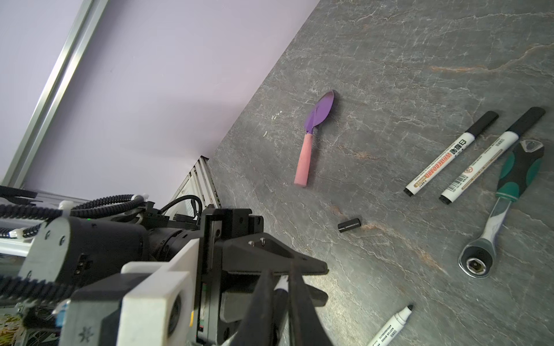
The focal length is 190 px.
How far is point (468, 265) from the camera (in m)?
0.197
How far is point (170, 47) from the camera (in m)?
0.486
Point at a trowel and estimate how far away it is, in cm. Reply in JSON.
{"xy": [305, 154], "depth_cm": 38.6}
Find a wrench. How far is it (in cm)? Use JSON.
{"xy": [506, 195], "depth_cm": 21.1}
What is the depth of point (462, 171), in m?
0.250
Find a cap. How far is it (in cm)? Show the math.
Pixel: (349, 225)
Edge pixels: (337, 228), (360, 221)
Size in the image = sqrt((360 - 337)^2 + (228 - 221)^2) = 24 px
Physical size ≈ 3.7 cm
Depth = focal length * physical size / size in the image = 190 * 3.7 / 24 = 29.3 cm
